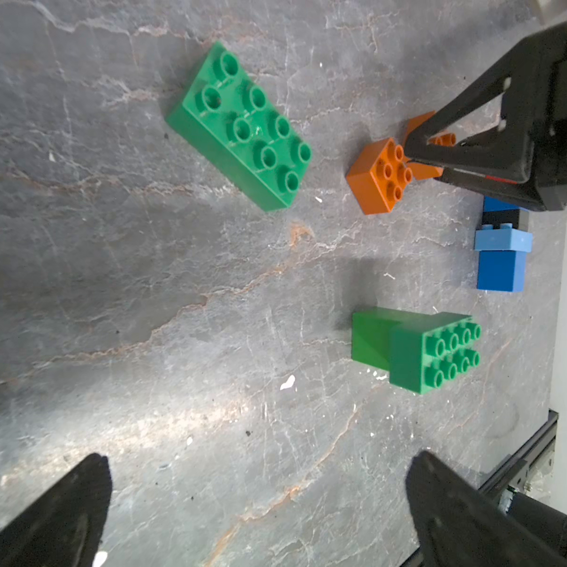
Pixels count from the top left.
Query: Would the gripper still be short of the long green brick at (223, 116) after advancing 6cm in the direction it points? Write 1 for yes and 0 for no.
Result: 1
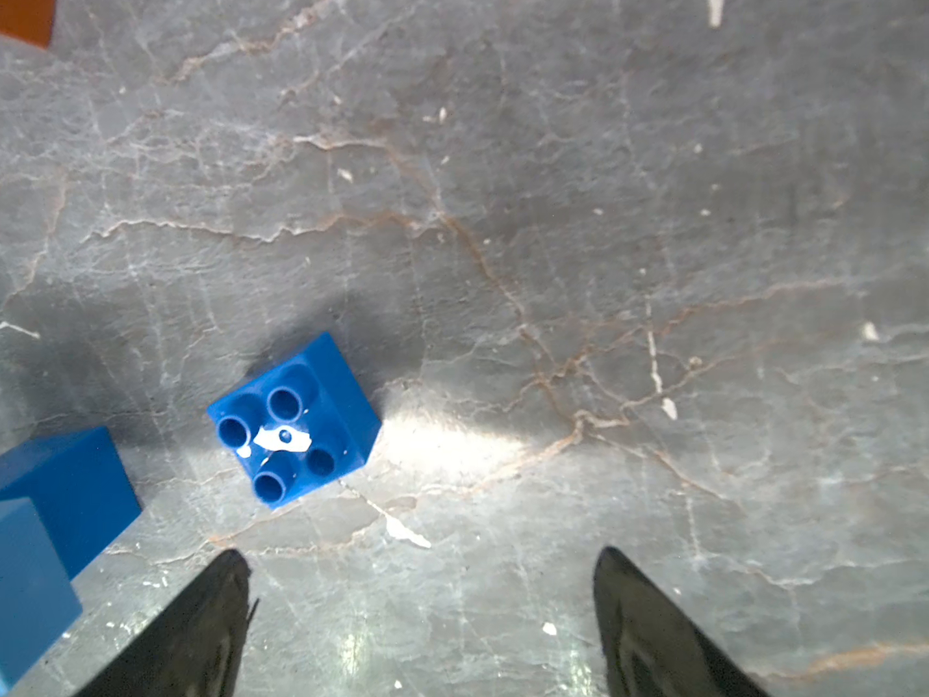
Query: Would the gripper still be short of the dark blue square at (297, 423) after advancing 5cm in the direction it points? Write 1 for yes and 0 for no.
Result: 0
